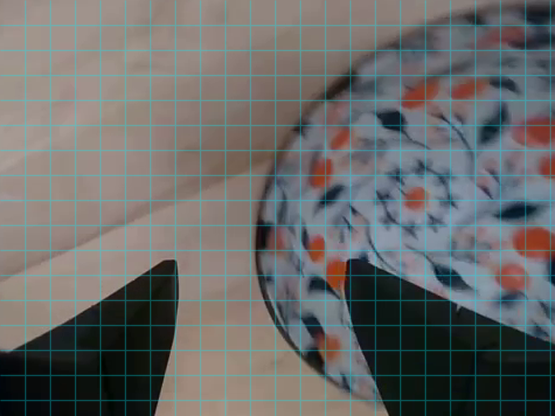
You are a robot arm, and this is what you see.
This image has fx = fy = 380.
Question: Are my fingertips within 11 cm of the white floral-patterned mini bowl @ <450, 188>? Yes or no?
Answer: Yes.

